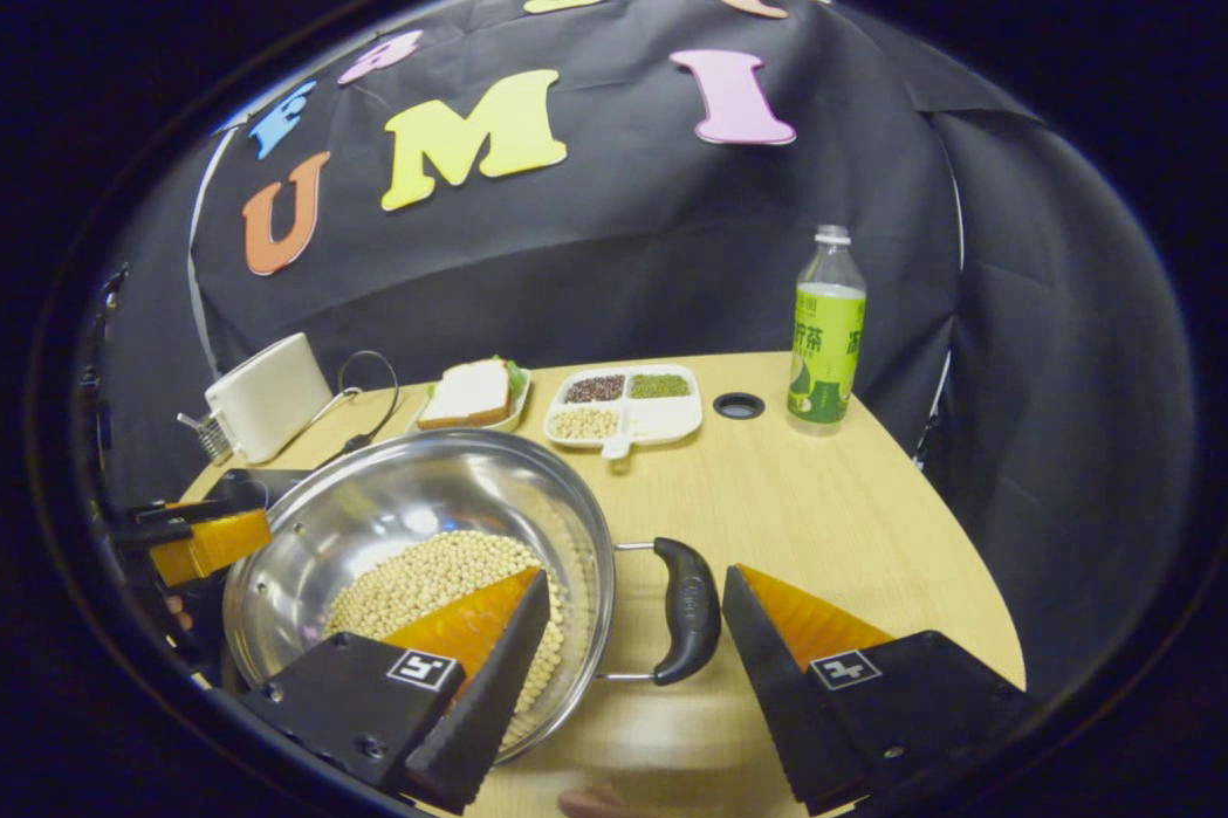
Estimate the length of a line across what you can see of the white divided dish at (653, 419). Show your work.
Actual span ≈ 16.4 cm
Edges: (545, 417), (701, 406)
Span in the image = √((701 − 545)² + (417 − 406)²) = 156 px
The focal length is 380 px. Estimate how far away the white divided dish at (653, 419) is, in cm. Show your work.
Depth = focal length × actual span ÷ span in the image = 380 × 16.4 ÷ 156 = 39.9 cm
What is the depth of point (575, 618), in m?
0.177
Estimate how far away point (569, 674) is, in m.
0.148
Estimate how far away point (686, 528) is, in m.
0.259
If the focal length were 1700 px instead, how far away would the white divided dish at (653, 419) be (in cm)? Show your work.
Depth = focal length × actual span ÷ span in the image = 1700 × 16.4 ÷ 156 = 178.7 cm
